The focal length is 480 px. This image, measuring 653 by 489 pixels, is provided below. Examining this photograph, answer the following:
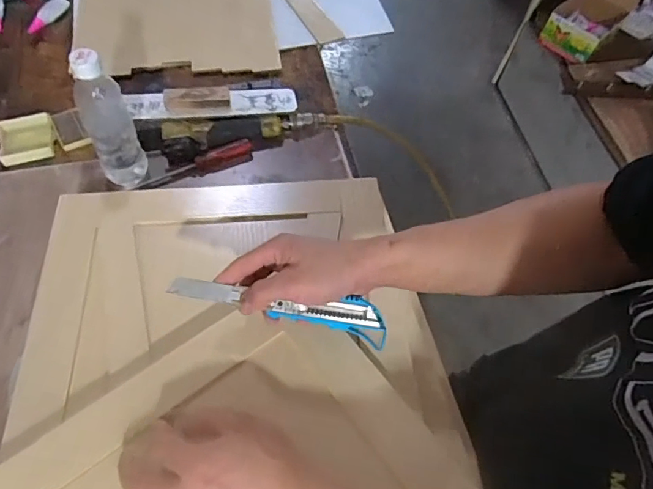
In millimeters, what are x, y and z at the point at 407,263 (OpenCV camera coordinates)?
(70, 16, 413)

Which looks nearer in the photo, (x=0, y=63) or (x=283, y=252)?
(x=283, y=252)

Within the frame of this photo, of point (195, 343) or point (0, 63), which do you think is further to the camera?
point (0, 63)

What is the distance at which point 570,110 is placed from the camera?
179.3 cm

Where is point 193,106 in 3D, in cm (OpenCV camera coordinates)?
(-19.3, -20.1, 69.0)

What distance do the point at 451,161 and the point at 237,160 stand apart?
1.29 m

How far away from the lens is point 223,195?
1.907ft

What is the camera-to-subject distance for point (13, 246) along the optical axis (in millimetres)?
633

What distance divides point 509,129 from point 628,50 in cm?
44.8

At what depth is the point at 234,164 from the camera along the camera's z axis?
71.0 centimetres

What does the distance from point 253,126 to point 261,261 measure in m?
0.34

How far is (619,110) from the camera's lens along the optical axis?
1517mm

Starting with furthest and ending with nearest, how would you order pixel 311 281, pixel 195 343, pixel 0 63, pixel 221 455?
1. pixel 0 63
2. pixel 195 343
3. pixel 311 281
4. pixel 221 455

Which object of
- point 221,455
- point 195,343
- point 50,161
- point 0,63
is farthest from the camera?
point 0,63

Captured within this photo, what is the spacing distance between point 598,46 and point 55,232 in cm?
178.5

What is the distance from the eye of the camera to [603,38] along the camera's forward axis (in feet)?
5.38

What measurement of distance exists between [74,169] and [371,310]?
1.664 ft

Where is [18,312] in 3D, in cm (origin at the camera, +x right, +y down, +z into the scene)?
(-38.3, 8.4, 59.0)

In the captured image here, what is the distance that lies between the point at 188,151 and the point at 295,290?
366 mm

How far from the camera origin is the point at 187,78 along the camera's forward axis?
79.4cm

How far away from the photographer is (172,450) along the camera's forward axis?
1.287ft

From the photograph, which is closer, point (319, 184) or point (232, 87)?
point (319, 184)

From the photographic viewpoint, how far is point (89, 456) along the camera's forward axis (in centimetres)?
41.5
